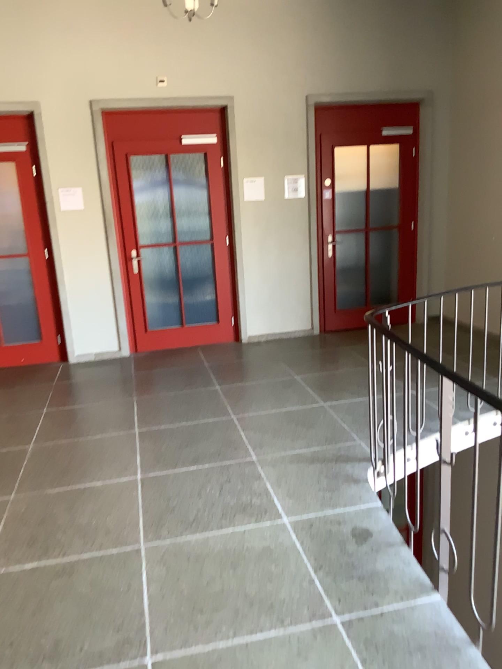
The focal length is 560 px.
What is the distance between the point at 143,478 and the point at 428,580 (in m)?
1.62

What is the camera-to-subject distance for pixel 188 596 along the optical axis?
7.27 feet

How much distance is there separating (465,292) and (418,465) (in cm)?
148

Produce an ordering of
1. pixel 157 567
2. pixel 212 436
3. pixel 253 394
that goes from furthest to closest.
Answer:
pixel 253 394, pixel 212 436, pixel 157 567

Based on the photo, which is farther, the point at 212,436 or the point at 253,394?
the point at 253,394

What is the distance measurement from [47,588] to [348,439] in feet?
6.37

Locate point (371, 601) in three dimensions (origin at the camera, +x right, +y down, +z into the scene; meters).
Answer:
(0.47, 1.06, 2.14)

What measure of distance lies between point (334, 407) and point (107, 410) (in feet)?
5.59

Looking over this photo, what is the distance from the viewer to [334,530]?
259 cm

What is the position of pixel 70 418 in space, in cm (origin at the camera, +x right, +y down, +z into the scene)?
(-132, 67, 409)

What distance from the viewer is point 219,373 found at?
487 centimetres

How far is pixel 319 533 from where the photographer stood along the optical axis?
2578mm

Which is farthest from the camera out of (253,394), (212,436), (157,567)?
(253,394)

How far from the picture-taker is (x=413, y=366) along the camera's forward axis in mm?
2303

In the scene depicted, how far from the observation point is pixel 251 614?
6.91ft

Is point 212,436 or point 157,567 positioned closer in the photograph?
point 157,567

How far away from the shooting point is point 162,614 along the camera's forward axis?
212 centimetres

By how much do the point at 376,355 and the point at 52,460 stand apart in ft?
6.83

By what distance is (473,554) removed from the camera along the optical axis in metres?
1.91

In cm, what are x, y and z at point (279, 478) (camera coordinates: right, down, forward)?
(17, 84, 309)

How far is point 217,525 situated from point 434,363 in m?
1.29

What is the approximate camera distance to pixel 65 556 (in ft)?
8.20
